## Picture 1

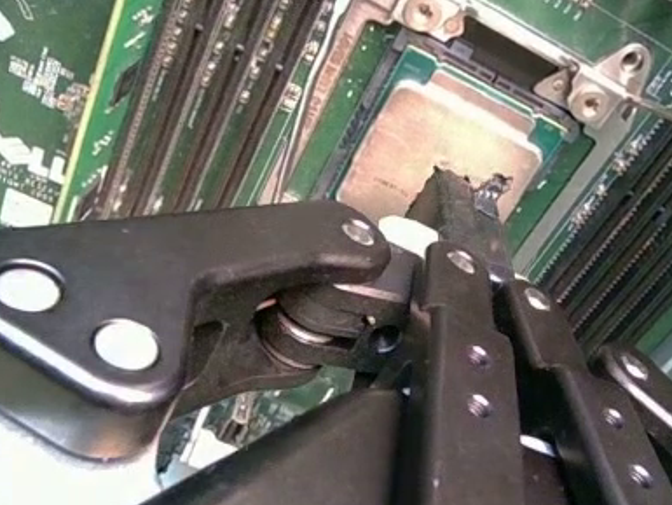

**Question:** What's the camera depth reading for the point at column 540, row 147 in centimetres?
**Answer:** about 17.0 cm

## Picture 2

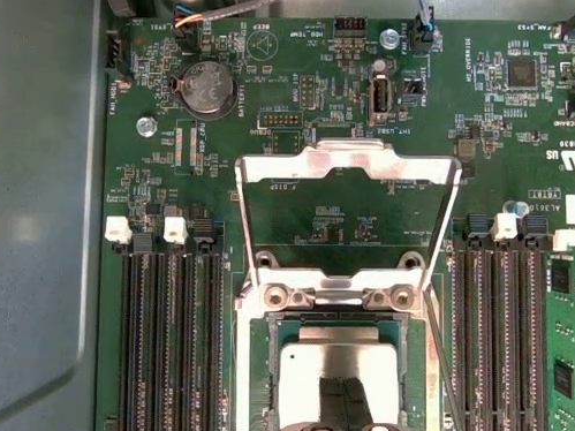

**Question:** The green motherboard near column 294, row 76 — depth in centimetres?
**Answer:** about 17.8 cm

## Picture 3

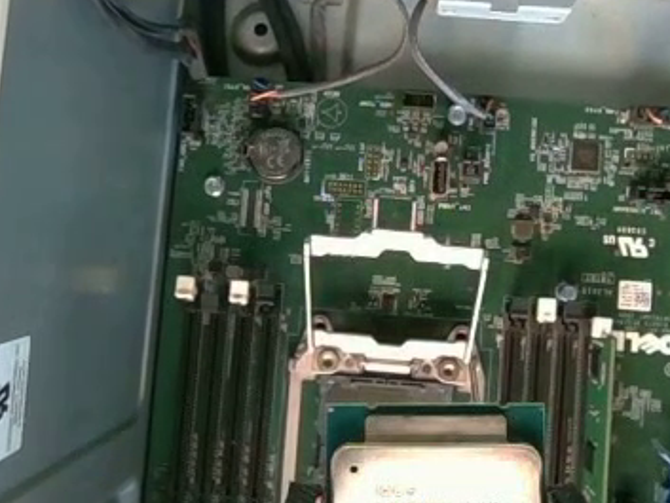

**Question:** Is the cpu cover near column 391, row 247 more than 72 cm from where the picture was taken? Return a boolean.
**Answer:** false

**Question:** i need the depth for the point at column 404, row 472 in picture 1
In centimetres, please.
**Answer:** about 7.1 cm

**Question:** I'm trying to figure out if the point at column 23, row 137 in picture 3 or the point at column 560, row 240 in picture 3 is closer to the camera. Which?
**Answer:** the point at column 23, row 137 in picture 3

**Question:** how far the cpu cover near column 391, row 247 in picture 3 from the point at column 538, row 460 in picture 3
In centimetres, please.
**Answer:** about 15.2 cm

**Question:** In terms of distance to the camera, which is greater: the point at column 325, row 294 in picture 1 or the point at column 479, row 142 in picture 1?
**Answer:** the point at column 479, row 142 in picture 1

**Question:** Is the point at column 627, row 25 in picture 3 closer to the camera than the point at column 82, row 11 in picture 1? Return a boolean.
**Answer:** false

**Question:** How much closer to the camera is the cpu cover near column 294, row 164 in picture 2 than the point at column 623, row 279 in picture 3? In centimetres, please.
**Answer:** 16.6 cm

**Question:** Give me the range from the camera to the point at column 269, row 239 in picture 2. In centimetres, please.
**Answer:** about 17.5 cm

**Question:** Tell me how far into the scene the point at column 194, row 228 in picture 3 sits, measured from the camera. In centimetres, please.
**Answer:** about 30.5 cm

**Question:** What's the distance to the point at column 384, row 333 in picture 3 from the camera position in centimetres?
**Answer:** about 29.8 cm

